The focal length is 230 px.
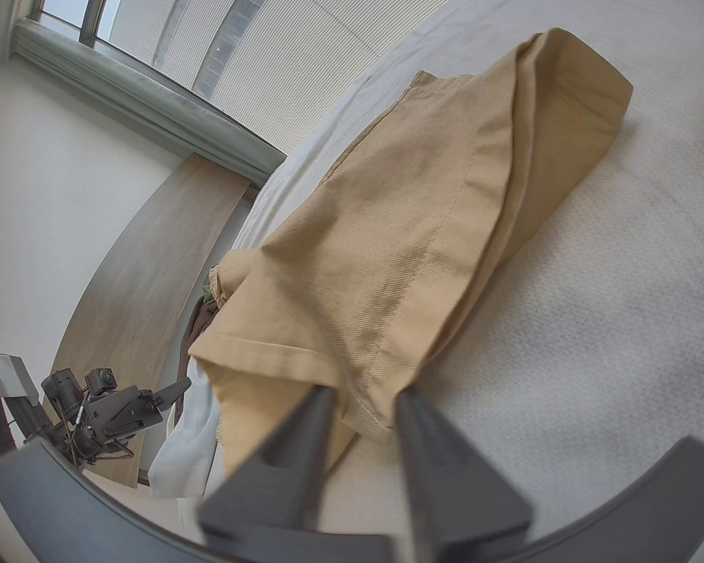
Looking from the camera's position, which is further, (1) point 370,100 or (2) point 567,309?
(1) point 370,100

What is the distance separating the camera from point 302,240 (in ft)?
0.367

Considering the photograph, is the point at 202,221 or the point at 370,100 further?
the point at 202,221

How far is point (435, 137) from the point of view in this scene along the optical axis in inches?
3.50

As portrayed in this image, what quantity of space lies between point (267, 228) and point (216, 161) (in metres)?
0.955

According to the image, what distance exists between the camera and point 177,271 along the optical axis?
33.38 inches

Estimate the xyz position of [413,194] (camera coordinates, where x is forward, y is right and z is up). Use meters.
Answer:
(0.093, 0.026, 0.037)

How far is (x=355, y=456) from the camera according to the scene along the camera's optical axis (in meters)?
0.110

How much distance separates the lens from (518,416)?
0.209 feet

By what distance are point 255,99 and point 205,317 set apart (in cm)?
114.9

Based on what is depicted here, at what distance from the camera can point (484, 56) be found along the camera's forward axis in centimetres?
14.7

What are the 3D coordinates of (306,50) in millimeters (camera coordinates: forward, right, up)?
(748, -218, 1019)

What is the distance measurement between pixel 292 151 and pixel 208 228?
569 millimetres

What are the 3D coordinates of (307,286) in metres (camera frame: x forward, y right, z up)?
(0.112, -0.021, -0.003)

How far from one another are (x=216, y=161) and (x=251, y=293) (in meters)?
1.390

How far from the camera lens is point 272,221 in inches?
20.64

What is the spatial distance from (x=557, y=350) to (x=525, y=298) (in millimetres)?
23

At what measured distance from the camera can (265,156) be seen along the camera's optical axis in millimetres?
1108

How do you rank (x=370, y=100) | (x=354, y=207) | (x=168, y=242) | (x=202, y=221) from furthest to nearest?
(x=202, y=221)
(x=168, y=242)
(x=370, y=100)
(x=354, y=207)

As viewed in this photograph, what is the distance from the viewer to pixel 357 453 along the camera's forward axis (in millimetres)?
109

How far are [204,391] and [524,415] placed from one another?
416 millimetres

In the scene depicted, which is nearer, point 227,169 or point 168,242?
point 168,242

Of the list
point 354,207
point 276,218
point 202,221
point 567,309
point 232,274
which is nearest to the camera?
point 567,309
